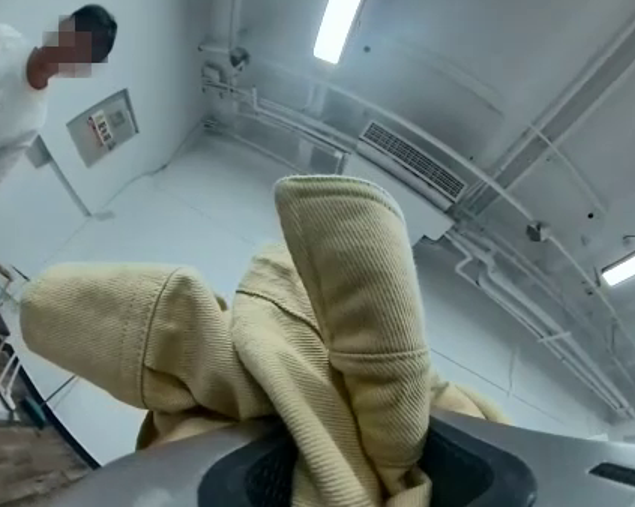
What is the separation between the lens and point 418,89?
1570mm

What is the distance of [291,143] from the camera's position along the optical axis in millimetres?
2405

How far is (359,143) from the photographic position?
1.665 meters

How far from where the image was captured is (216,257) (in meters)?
1.834

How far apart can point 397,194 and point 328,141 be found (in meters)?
0.817

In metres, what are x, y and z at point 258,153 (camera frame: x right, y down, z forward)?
(-0.671, -1.123, 2.552)

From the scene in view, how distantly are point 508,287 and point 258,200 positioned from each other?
7.910 ft

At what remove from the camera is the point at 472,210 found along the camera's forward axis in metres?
1.805

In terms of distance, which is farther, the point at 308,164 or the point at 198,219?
the point at 308,164

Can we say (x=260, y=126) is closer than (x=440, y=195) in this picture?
No

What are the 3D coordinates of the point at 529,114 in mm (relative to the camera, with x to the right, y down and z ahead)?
(1483, -1144, 1159)

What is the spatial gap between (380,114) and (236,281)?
1844 millimetres

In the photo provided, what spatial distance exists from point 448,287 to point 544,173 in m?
1.466

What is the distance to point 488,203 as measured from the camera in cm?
179.0

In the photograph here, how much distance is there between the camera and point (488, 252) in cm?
166.9

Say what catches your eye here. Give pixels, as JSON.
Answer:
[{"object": "clothes", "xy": [343, 362]}]

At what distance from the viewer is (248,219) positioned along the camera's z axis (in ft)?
6.833
